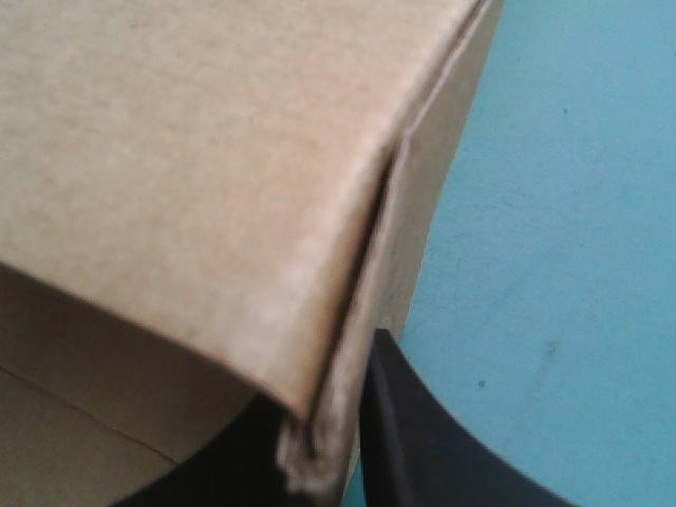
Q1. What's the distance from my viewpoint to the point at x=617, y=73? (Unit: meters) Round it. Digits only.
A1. 0.32

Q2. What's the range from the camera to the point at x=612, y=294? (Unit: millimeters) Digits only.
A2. 256

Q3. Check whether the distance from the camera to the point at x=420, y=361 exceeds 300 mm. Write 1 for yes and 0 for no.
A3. 0

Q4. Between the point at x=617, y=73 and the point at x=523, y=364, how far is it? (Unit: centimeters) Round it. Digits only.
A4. 20

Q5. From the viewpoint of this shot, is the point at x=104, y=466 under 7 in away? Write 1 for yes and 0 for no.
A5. 0

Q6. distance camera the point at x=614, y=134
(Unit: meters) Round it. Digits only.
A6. 0.30

